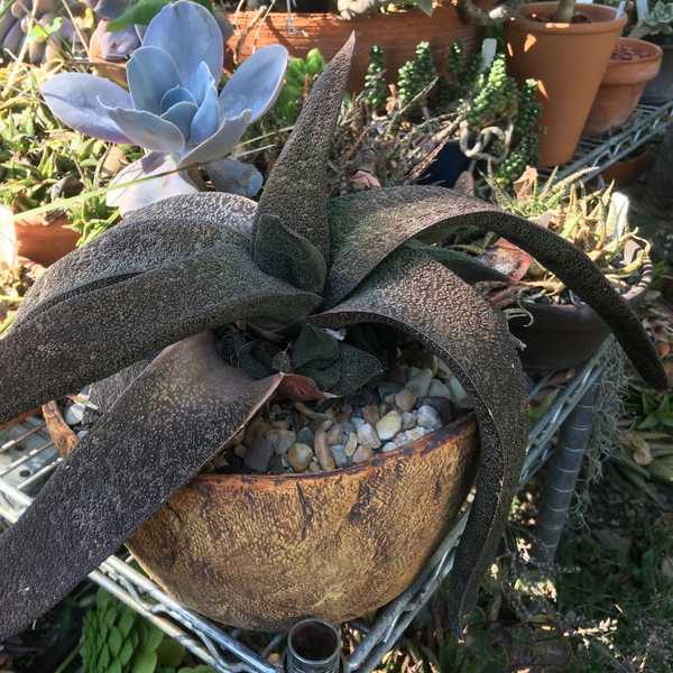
real length of the pointed leaf tip at x=306, y=168? Use centimeters. Round it. Number only.
Answer: 13
What's the 3D distance the dark speckled succulent leaf at x=478, y=374 to the pot rim at x=286, y=478? Use centimeters. Round it. Number only.
Answer: 11
how long the pot rim at x=286, y=478 is? Use centimeters. Round it. Number only.
Answer: 22
the pointed leaf tip at x=306, y=168 vs the black plastic pot at x=567, y=331, which is further away
Answer: black plastic pot
